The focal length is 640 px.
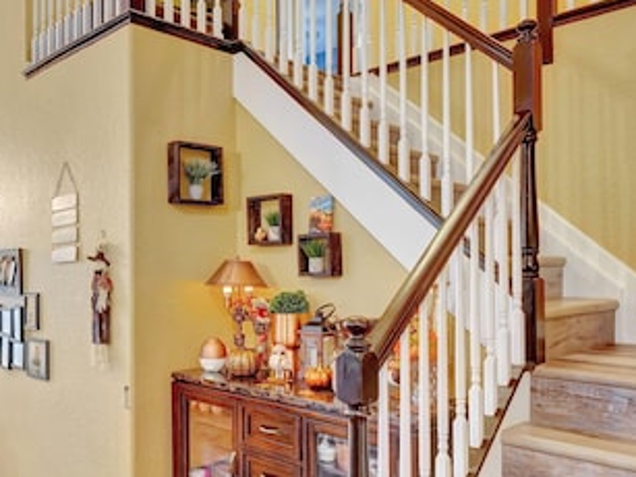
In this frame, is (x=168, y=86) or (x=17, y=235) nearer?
(x=168, y=86)

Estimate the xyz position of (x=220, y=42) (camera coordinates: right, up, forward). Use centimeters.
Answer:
(-55, 107, 352)

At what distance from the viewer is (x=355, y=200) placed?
2.90 metres

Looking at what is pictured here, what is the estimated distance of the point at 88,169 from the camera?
3406 mm

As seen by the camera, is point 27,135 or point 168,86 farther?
point 27,135

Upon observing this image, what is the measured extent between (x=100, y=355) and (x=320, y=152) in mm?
1529

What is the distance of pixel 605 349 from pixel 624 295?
0.42 m

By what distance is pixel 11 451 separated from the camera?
4.07 meters

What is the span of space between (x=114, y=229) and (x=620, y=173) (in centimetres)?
249

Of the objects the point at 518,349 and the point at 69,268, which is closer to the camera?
the point at 518,349

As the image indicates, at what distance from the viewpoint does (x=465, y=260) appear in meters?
2.56

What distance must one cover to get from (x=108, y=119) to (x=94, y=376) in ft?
4.50

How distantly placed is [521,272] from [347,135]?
3.24 ft

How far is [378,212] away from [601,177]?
1.24 meters

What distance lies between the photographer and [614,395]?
2.17 m

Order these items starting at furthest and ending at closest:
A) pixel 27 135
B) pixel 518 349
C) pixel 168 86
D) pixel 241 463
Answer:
pixel 27 135
pixel 168 86
pixel 241 463
pixel 518 349

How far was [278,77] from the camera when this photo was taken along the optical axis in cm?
331

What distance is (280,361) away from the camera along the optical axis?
2.96 meters

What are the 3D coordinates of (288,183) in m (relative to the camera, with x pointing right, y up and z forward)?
(-0.16, 0.28, 3.28)

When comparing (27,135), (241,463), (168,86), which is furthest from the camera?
(27,135)

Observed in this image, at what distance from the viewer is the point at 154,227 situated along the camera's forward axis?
3.19 metres

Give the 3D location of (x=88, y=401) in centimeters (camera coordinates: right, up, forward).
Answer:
(-127, -90, 338)

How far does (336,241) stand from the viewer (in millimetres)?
3033
